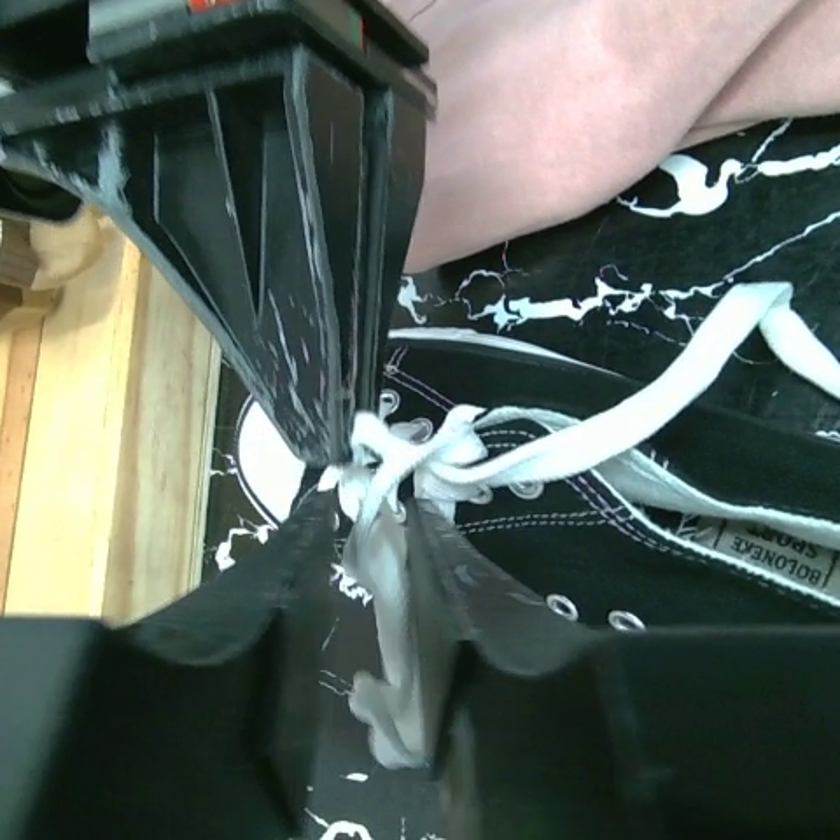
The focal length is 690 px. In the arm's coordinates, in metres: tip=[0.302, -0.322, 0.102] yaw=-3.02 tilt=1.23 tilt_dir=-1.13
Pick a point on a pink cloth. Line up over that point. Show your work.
Pink cloth: at (564, 95)
Where the gripper would land: (370, 514)
Gap right in the picture ≈ 0.024 m
Gap up in the picture ≈ 0.133 m
Picture right, in the arm's axes = (cos(yaw), sin(yaw)) = (cos(-3.02), sin(-3.02)) = (-0.993, -0.121)
Picture up, in the arm's axes = (-sin(yaw), cos(yaw)) = (0.121, -0.993)
Move = gap right × picture right + gap up × picture up = 0.024 × (-0.993, -0.121) + 0.133 × (0.121, -0.993) = (-0.008, -0.135) m
Target = tip + move = (0.302, -0.322) + (-0.008, -0.135) = (0.294, -0.457) m
Length of the move = √((-0.008)² + (-0.135)²) = 0.135 m
Lined up before moving (within 0.02 m)? 0.135 ≥ 0.02, so no
